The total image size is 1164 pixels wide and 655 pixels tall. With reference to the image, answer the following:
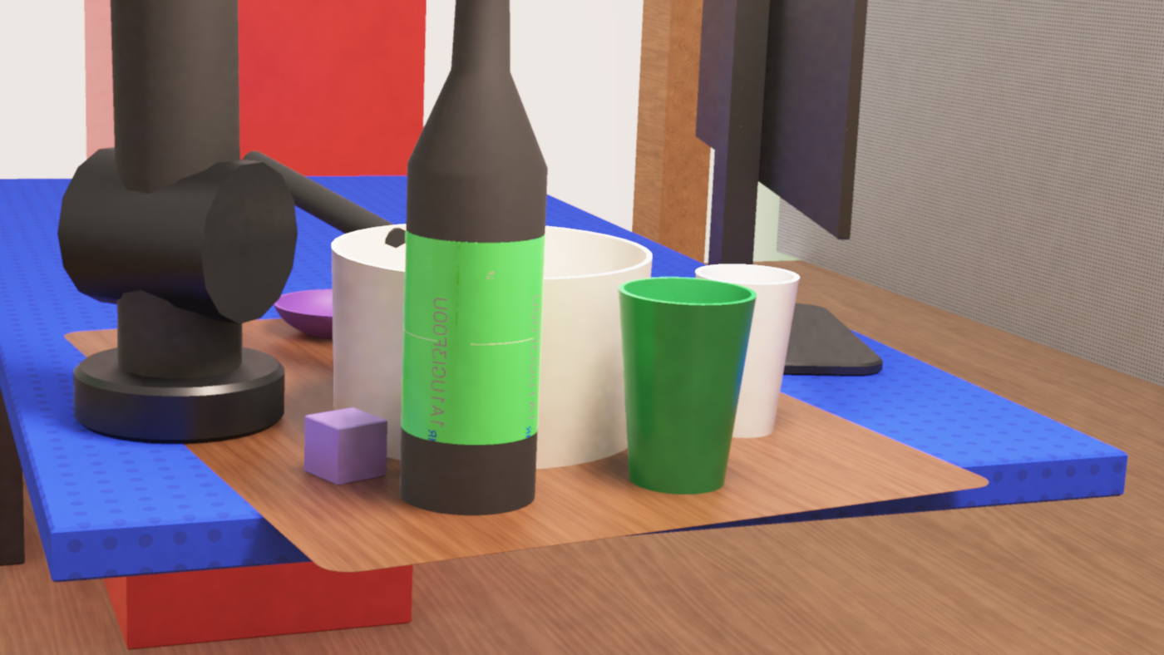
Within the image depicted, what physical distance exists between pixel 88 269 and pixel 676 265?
2.483 feet

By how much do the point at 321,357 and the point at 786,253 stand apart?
17.266 ft

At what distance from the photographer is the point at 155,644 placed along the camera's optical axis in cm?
283.9

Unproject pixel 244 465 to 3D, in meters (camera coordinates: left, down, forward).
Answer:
(0.196, 0.080, 1.077)

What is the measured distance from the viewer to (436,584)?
3.16m

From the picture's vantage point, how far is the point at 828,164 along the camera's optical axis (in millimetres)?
1191

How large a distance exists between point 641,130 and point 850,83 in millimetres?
3423

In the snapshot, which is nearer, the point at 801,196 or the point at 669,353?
the point at 669,353

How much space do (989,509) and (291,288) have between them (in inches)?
95.01

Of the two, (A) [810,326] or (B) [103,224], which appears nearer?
(B) [103,224]

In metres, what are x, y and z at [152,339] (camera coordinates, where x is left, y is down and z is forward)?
(0.260, 0.007, 1.125)

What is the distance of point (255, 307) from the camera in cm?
113.9

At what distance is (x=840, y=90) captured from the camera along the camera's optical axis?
116.4 cm

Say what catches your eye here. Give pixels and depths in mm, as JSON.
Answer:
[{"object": "monitor", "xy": [785, 141], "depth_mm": 1319}]

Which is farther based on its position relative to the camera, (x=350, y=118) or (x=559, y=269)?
(x=350, y=118)

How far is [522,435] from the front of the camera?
101.1 cm

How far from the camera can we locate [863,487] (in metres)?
1.09

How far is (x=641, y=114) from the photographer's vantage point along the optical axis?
4.55 m
